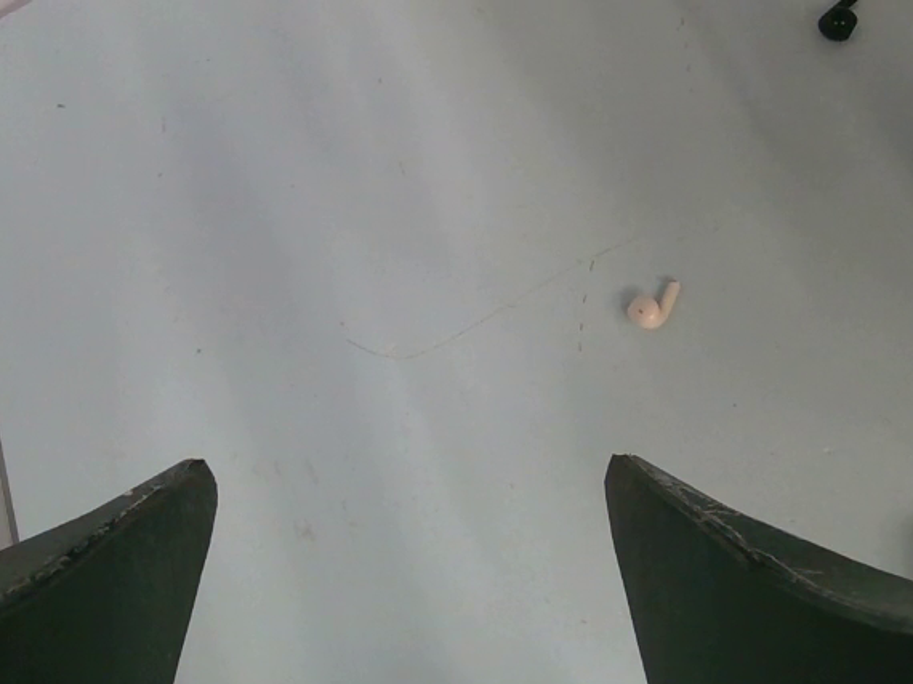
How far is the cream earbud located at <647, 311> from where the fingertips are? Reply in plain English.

I'd put it at 9.3 inches.

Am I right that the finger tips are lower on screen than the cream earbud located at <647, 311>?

Yes.

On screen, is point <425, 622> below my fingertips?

Yes.

